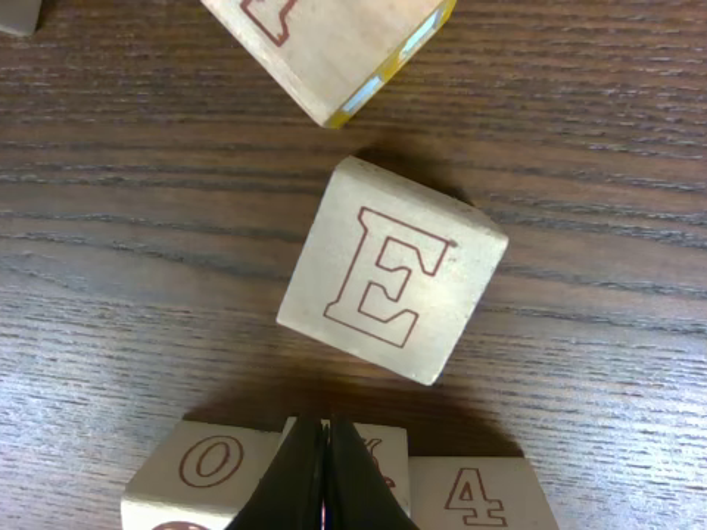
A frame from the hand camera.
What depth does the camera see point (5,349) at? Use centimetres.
Approximately 12.5 cm.
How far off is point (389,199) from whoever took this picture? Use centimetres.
Approximately 7.7 cm.
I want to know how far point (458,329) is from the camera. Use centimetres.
Approximately 8.2 cm.
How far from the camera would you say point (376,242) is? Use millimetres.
Approximately 79 mm.
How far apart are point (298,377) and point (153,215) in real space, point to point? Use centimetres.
Approximately 5.4 cm.
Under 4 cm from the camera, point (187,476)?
No.
